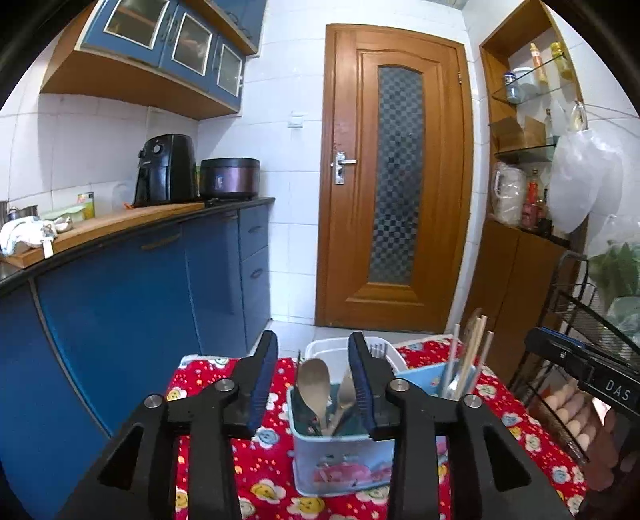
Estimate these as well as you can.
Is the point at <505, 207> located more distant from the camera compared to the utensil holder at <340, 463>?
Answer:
Yes.
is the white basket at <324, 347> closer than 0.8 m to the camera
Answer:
Yes.
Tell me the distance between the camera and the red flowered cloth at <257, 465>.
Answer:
0.228 m.
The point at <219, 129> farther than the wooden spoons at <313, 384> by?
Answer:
1.048 m.
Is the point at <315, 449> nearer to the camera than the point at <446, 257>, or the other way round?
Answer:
The point at <315, 449>.
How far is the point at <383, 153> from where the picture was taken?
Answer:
1.167 m.
